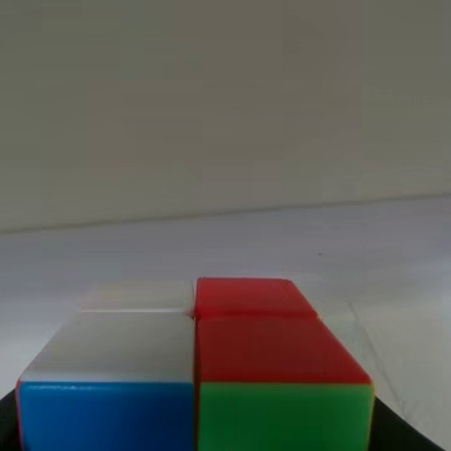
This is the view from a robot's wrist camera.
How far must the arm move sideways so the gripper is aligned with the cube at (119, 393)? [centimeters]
Left: 1.1 cm
